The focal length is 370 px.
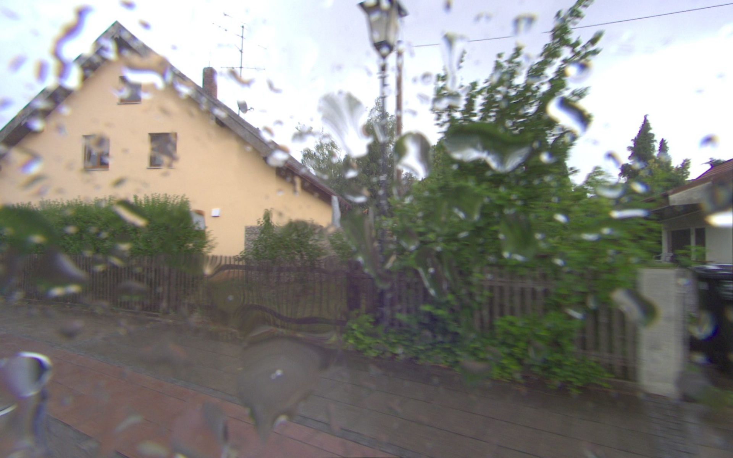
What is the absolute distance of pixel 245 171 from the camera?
12.8 m

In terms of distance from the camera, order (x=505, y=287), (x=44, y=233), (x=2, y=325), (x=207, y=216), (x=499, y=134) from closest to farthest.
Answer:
(x=505, y=287) → (x=499, y=134) → (x=2, y=325) → (x=44, y=233) → (x=207, y=216)

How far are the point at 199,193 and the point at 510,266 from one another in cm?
1170

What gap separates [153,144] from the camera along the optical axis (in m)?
13.3

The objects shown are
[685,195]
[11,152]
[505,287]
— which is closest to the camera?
[505,287]

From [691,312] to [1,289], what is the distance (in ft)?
43.3

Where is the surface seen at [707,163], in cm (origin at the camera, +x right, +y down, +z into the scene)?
(2052, -417, 2255)

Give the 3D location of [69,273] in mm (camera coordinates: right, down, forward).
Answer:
(-6366, 773, 8030)

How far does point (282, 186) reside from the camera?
13101mm

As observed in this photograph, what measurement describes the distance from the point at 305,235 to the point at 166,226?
10.2 ft

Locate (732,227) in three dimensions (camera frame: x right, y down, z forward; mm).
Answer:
(16329, -378, 16728)

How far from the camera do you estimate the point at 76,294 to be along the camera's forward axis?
7849 mm

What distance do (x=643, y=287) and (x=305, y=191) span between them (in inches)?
529

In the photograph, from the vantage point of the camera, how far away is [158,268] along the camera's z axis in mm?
7149

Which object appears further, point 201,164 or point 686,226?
point 686,226

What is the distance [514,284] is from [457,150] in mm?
1763

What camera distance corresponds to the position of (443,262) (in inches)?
174

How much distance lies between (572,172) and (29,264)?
11282 millimetres

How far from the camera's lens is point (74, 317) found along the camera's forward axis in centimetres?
676

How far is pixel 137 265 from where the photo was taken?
23.3 feet

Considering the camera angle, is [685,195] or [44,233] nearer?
[44,233]

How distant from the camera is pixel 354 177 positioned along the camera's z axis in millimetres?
38782

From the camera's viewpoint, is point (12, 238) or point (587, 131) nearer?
point (587, 131)
